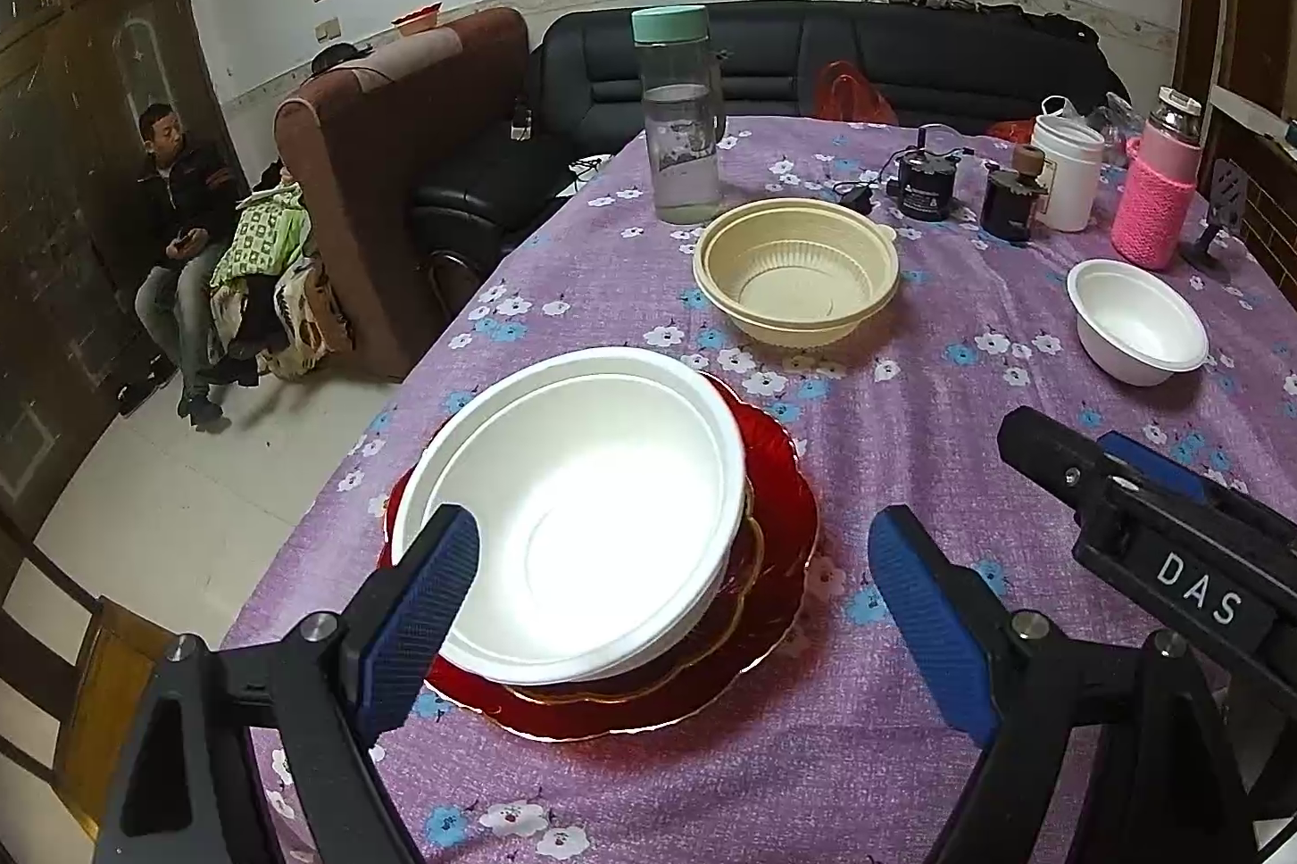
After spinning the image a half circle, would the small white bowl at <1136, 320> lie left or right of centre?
left
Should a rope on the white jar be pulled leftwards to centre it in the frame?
yes
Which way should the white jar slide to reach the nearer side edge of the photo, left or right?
right
